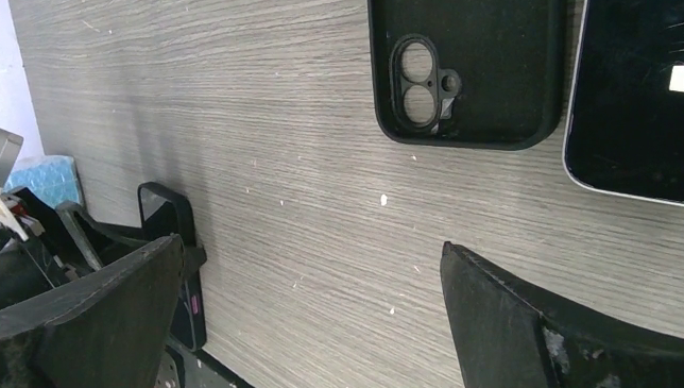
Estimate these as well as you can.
From the viewpoint of this shot, is pixel (507, 340) under 19cm away? Return JSON.
=> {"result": true}
From the viewpoint of this shot, is pixel (434, 263) under 10cm away? Return JSON.
=> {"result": false}
From the viewpoint of this shot, is pixel (17, 223) under 55cm away? Return JSON.
=> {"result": true}
From the viewpoint of this shot, is pixel (574, 242) under 10cm away? Return JSON.
=> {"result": false}
From the viewpoint of this shot, is pixel (323, 121) under 61cm away? Return JSON.
=> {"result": true}
From the viewpoint of this shot, is pixel (343, 127) under 20cm away? Return JSON.
=> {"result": false}
Depth estimate for pixel (644, 255), please. Measure in centimetres. Return JSON.
=> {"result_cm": 16.3}
